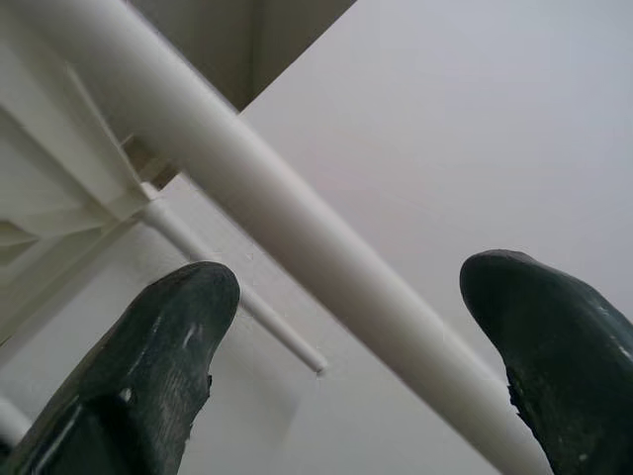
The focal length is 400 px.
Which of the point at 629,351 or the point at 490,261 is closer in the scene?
the point at 629,351

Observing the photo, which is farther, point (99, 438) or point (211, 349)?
point (211, 349)

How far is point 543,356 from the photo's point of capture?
0.237 ft

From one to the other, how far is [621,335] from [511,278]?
0.98 inches

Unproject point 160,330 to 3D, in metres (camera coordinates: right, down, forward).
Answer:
(-0.025, 0.016, 0.066)

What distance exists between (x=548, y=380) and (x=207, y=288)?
0.067 meters

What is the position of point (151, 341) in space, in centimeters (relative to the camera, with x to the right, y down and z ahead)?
(-2.6, 1.7, 6.3)

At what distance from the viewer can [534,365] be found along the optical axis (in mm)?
75

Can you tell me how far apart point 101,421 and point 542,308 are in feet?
0.247

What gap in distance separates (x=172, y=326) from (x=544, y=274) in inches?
2.75

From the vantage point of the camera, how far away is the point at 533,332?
76mm

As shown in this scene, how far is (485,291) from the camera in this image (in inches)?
3.72

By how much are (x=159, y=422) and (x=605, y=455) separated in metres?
0.068

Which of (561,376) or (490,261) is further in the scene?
(490,261)

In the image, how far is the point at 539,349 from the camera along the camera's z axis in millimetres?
73

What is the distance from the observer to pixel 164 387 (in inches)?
2.51

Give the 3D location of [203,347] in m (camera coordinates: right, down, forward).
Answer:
(-0.022, 0.022, 0.077)

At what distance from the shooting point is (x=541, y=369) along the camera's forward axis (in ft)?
0.238

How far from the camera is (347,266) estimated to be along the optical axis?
172 mm

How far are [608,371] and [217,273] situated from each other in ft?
0.246

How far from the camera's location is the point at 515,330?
82 millimetres
